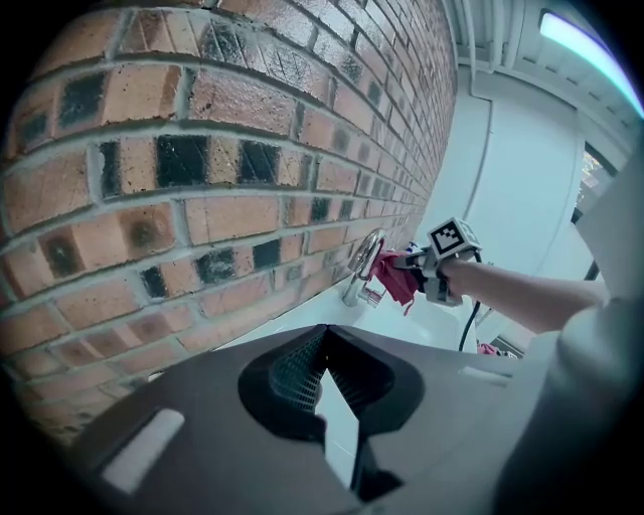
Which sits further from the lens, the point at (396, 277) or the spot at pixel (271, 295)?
the point at (396, 277)
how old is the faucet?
i can't tell the faucet's age from a photo.
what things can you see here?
a brick wall, a metal faucet, a white sink, a reddish-pink cloth, an arm with a gripper that has a black and white marker on it, a ceiling light, and the dark gripper in front.
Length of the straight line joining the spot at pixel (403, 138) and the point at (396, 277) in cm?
39.0 cm
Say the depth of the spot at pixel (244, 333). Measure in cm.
25.3 cm
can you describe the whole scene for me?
it's a wide fisheye view of a white sink next to a brick wall, with a dark gripper at the bottom of the frame. on the right, an arm reaches in with another gripper that has a black and white marker on it, holding a reddish-pink cloth by a shiny metal faucet. a bright tube light glows at the top right.
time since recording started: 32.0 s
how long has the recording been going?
32.0 s
